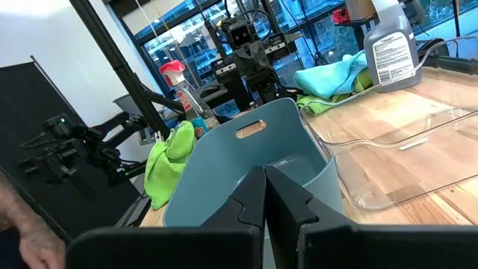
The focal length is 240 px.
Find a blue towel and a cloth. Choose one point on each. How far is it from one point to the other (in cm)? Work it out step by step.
Blue towel: at (326, 81), depth ≈ 62.1 cm
Cloth: at (169, 152), depth ≈ 60.2 cm
Gap in the image plane ≈ 43.5 cm
Depth gap = 62.1 − 60.2 = 1.9 cm
Total distance = √(gap in the image plane² + depth gap²) = √(43.5² + 1.9²) = 43.5 cm
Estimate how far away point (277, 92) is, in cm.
74.9
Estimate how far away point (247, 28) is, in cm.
56.5
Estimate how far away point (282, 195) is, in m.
0.08
